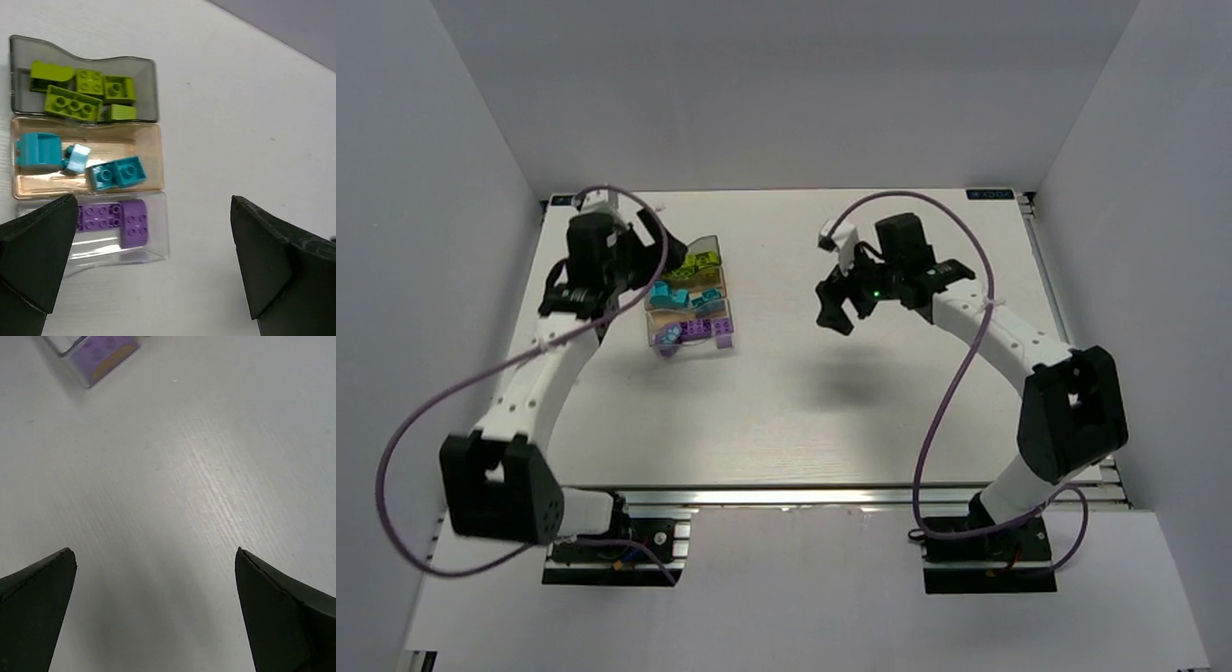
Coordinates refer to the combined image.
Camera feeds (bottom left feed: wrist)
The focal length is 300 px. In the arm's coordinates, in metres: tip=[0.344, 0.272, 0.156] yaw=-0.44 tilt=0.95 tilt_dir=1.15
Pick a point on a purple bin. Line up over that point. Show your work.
Purple bin: pixel (103, 350)
Spot straight below the gripper: (165, 549)
Error right in the picture: about -0.057 m
Error up in the picture: about 0.182 m
Picture right, in the arm's axes = (cos(yaw), sin(yaw)) = (cos(-0.44), sin(-0.44)) = (0.905, -0.426)
Picture up, in the arm's axes = (-sin(yaw), cos(yaw)) = (0.426, 0.905)
Move = error right * picture right + error up * picture up = -0.057 * (0.905, -0.426) + 0.182 * (0.426, 0.905) = (0.026, 0.189) m
New position = tip + move = (0.344, 0.272) + (0.026, 0.189) = (0.370, 0.461) m
Distance to move = sqrt(0.026^2 + 0.189^2) = 0.191 m
Lined up already (within 0.02 m)? 0.191 >= 0.02, so no
